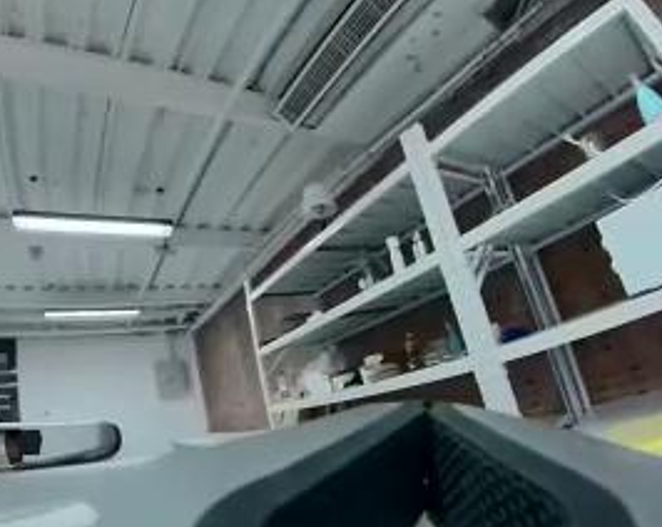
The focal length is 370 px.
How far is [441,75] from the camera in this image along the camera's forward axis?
1.895 metres

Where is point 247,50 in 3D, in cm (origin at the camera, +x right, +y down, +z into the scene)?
(-51.2, -115.8, 193.5)

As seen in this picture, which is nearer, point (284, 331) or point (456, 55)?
point (456, 55)

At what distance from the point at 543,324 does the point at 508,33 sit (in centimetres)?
147.5

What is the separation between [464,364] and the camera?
127.3cm

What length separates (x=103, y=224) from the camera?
260.1cm

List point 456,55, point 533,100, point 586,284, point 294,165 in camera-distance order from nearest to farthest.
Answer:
1. point 533,100
2. point 586,284
3. point 456,55
4. point 294,165

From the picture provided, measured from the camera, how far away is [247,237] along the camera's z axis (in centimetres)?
409.9

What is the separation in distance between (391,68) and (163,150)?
5.583ft

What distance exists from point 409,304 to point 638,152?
166.8cm

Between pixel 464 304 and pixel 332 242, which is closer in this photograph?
pixel 464 304

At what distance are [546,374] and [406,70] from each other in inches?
69.40

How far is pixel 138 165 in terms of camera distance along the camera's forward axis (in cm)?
267.1

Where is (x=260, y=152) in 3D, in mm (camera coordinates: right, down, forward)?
(-562, -833, 2849)

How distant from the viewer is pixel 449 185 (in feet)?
5.714

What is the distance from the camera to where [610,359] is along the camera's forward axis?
134.1 centimetres

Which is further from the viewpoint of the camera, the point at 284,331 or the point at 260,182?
the point at 260,182

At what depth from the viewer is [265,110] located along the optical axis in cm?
226.4

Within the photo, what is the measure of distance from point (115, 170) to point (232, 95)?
50.29 inches

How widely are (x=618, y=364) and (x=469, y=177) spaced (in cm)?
114.1

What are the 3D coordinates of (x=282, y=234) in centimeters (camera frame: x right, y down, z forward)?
(-46.5, -26.8, 363.3)

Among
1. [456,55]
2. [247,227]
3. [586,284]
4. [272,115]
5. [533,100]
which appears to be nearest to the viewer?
[533,100]

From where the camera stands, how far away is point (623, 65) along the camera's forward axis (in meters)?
1.009
